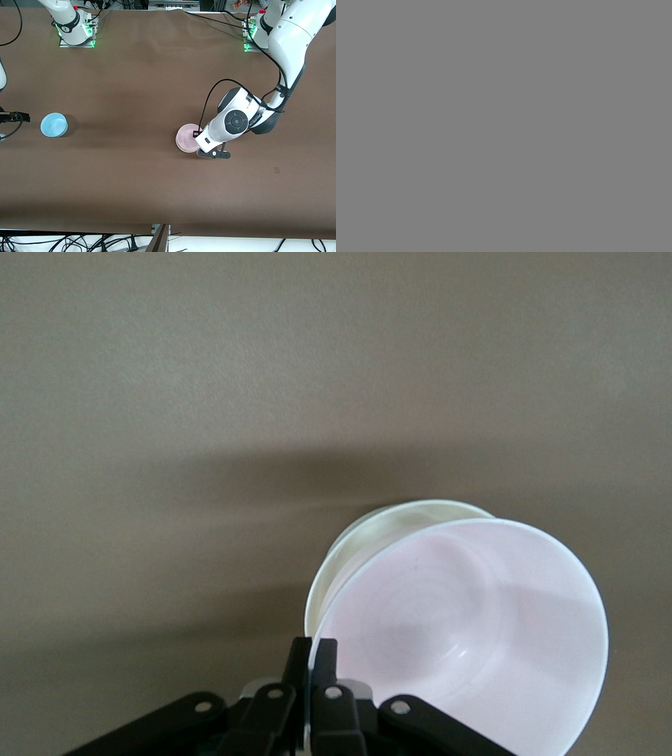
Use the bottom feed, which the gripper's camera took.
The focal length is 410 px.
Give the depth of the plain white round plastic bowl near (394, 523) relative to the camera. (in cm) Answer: 19.2 centimetres
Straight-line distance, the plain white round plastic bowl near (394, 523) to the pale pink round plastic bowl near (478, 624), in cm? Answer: 7.7 centimetres
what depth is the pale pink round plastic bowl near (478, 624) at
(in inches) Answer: 8.5 inches
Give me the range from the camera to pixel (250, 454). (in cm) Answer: 21.6 centimetres
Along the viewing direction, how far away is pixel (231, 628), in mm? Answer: 236 millimetres
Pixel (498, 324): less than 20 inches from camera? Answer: yes
